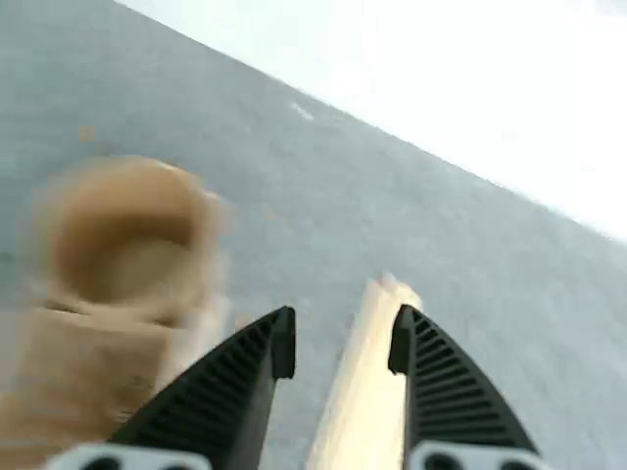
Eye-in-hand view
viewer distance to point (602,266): 472 millimeters
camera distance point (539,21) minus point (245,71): -164 millimeters
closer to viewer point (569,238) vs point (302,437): point (302,437)
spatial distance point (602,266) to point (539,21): 272 millimeters
